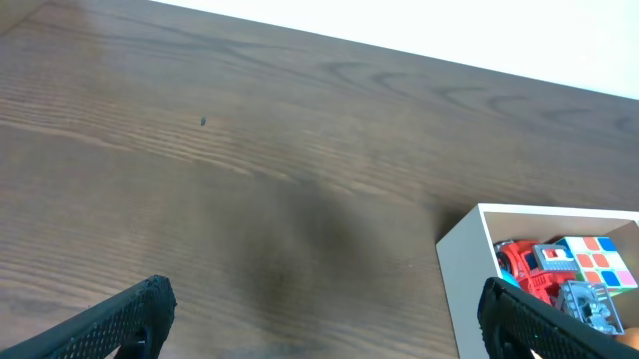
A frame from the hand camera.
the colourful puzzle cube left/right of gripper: Right.
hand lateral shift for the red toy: Right by 21.8 cm.
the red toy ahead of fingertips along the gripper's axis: 17.2 cm.
